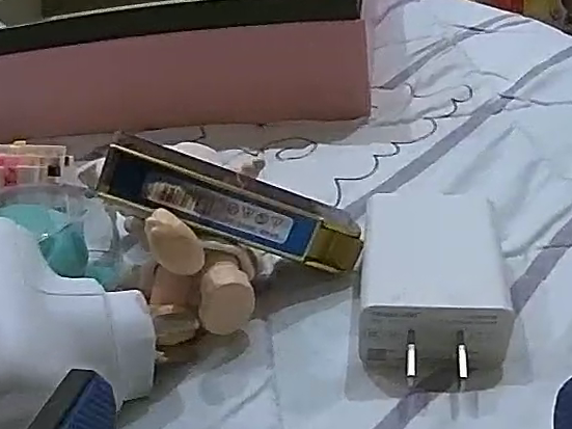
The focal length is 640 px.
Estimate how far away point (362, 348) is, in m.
0.160
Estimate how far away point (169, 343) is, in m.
0.173
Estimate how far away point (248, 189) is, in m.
0.180
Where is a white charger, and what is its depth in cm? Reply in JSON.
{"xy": [433, 266], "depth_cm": 16.3}
